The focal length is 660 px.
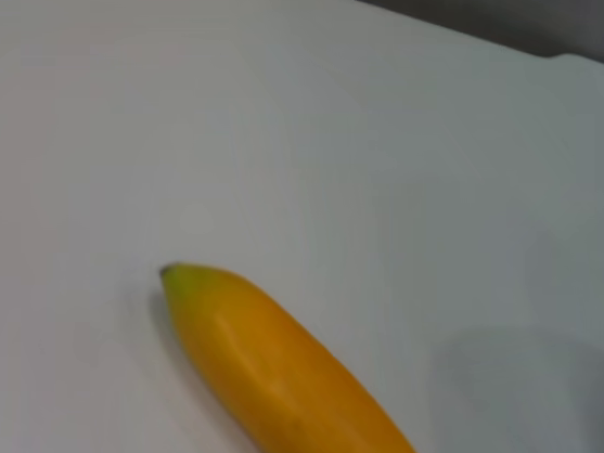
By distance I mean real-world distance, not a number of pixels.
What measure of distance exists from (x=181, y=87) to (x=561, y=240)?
0.21 metres

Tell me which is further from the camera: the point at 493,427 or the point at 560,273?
the point at 560,273

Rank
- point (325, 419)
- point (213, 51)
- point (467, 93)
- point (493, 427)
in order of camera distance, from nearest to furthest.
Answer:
point (325, 419) < point (493, 427) < point (213, 51) < point (467, 93)

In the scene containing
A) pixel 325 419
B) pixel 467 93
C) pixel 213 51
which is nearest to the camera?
pixel 325 419

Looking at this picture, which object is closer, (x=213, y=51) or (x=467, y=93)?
(x=213, y=51)

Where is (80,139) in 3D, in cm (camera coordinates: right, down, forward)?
(-9.0, -3.5, 26.8)

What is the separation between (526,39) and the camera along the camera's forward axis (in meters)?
0.55

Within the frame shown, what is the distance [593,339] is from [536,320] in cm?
3.3

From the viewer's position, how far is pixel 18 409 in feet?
0.63

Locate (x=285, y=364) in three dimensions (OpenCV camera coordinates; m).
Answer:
(-0.005, 0.042, 0.197)

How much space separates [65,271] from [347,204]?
0.13 metres

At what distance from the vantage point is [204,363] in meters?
0.20

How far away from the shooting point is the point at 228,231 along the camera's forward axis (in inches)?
10.60

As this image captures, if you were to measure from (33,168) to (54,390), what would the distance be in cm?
9.2

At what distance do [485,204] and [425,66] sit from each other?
11.2 centimetres

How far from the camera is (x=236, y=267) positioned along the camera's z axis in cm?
25.8

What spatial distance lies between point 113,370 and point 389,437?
0.09m

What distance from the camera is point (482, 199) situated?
1.163 ft

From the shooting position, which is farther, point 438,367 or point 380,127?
point 380,127

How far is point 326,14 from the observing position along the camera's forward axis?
40.7 cm

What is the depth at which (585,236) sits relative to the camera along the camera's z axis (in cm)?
37.1

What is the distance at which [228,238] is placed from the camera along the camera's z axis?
0.875 ft

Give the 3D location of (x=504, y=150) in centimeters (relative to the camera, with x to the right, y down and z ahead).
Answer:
(12.0, -4.5, 39.6)
